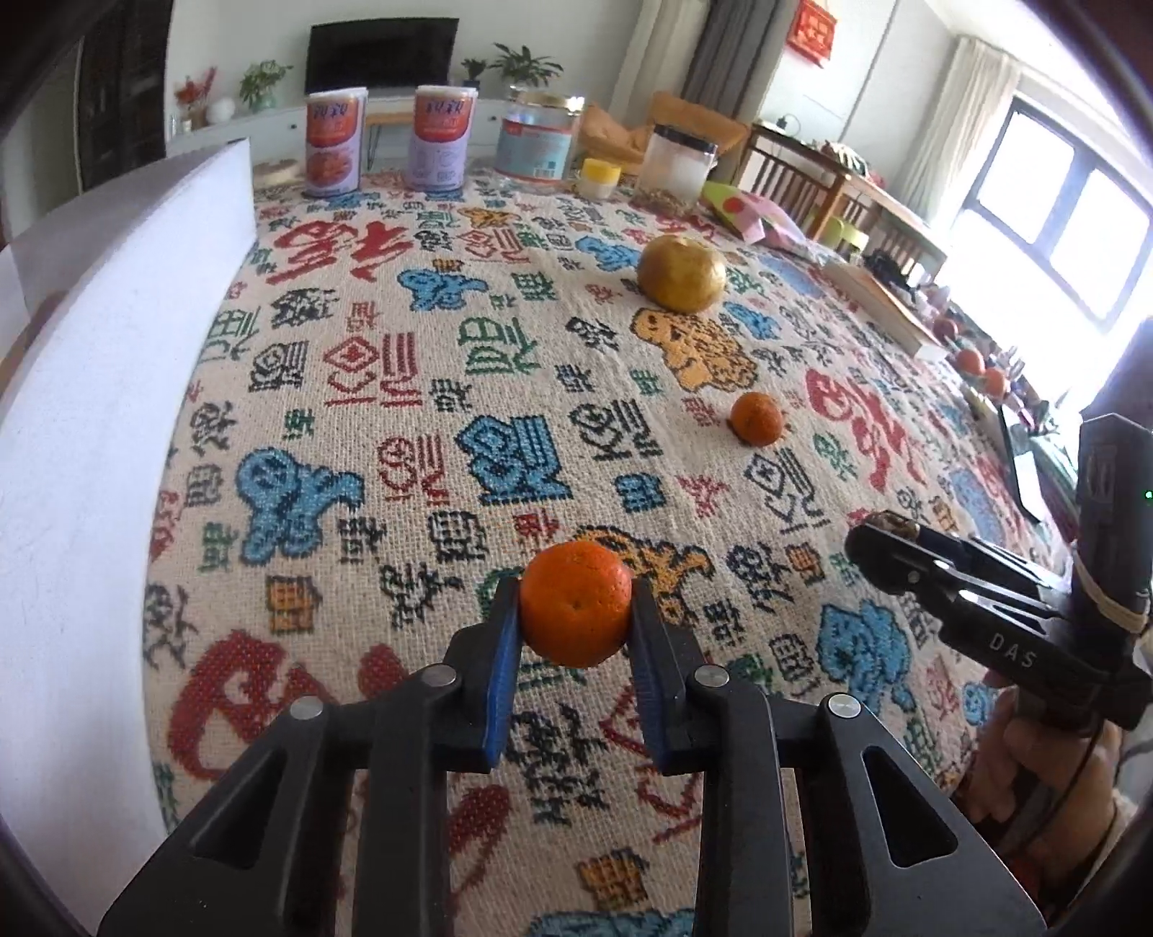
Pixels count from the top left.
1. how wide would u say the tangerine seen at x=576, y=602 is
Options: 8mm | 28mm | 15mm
28mm
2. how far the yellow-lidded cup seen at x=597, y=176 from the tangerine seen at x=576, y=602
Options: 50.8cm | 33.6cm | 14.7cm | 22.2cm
50.8cm
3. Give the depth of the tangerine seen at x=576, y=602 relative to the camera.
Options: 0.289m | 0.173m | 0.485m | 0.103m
0.103m
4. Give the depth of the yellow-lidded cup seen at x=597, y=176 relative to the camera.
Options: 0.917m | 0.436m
0.436m
